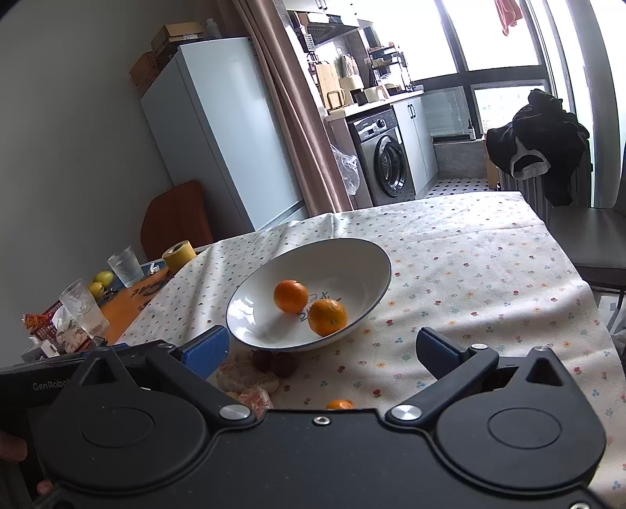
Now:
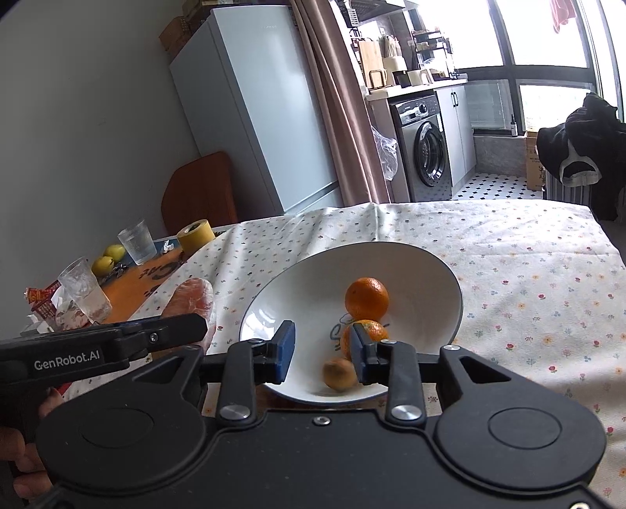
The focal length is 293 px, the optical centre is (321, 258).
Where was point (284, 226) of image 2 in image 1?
[255, 240]
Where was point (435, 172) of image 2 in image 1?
[397, 183]
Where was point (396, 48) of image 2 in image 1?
[353, 67]
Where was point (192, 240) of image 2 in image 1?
[177, 259]
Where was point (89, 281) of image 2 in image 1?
[88, 300]
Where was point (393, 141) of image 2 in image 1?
[354, 157]
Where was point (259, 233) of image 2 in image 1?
[235, 247]
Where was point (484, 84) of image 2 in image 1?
[441, 93]
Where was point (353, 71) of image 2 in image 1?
[310, 94]
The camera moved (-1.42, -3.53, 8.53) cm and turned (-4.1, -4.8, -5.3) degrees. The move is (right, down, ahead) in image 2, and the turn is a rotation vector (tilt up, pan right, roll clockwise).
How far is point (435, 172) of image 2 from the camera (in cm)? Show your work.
Same point in image 1: (397, 183)
Lens distortion: too large to triangulate
Estimated depth ~ 182.2 cm
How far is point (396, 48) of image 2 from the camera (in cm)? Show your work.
Same point in image 1: (353, 67)
Lens distortion: too large to triangulate
Estimated depth ~ 203.2 cm
